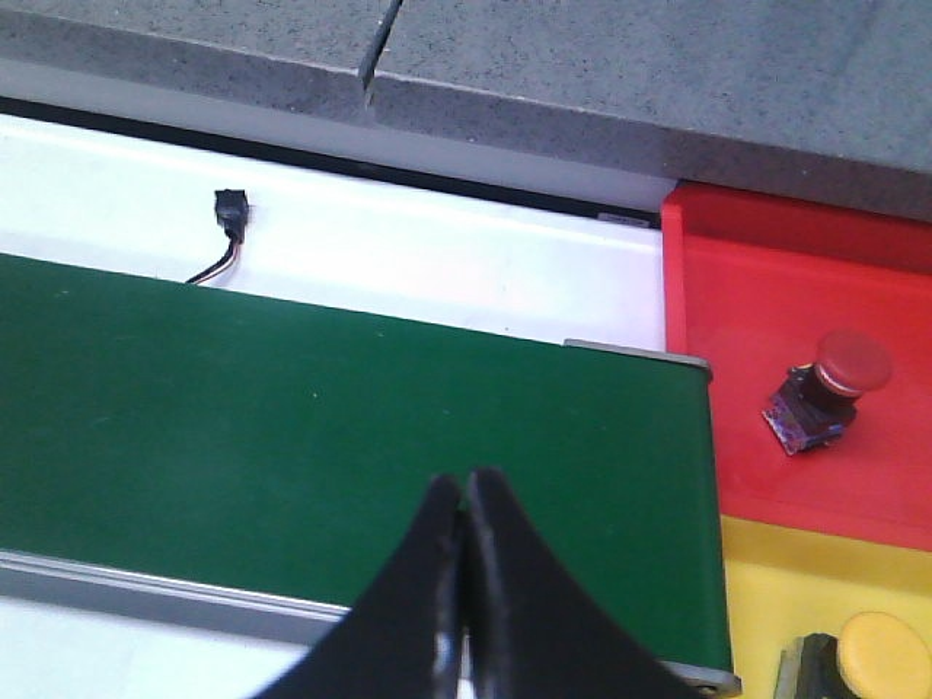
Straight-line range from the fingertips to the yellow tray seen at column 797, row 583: 0.330 m.
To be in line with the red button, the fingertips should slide 0.199 m right.
